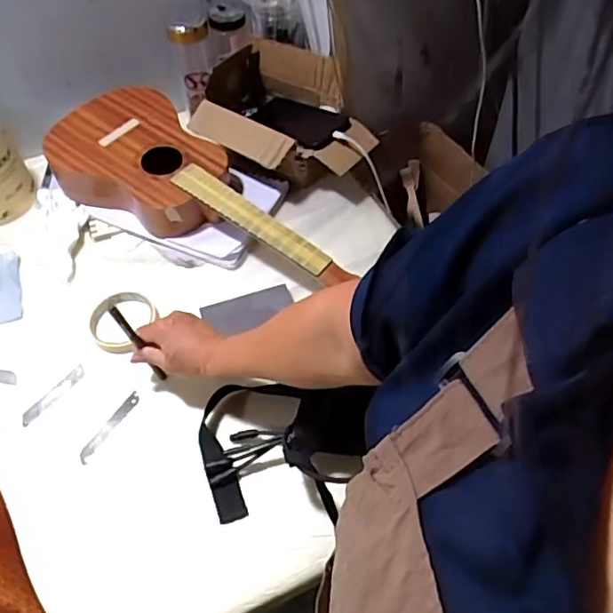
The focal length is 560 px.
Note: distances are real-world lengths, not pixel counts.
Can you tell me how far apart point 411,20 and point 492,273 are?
2.255 ft

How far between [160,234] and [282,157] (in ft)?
0.671

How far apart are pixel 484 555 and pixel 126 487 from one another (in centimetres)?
50.4

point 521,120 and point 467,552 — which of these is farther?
point 521,120

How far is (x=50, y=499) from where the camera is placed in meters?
0.616

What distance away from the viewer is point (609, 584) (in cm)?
18.4

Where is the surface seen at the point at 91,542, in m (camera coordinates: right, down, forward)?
(-0.224, 0.246, 0.588)

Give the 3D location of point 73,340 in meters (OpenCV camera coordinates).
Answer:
(-0.302, 0.044, 0.731)

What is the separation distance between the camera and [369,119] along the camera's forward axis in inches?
39.41

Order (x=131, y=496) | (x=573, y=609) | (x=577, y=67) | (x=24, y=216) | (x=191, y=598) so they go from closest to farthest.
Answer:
(x=573, y=609), (x=191, y=598), (x=131, y=496), (x=577, y=67), (x=24, y=216)

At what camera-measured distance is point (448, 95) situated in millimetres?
1033

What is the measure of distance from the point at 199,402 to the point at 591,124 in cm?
54.0

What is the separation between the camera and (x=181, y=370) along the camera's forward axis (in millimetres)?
619

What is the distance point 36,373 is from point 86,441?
0.406ft

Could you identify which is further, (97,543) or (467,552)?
(97,543)

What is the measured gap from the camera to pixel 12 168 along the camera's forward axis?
83.3 centimetres

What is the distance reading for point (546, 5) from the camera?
0.696m

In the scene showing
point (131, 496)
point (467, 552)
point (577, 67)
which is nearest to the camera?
point (467, 552)

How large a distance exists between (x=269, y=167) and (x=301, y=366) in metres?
0.421

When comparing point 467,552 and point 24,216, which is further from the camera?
point 24,216

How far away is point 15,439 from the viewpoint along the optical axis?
65.7 centimetres

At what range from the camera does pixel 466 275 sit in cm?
26.3

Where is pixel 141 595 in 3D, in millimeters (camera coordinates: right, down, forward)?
(-161, 283, 551)
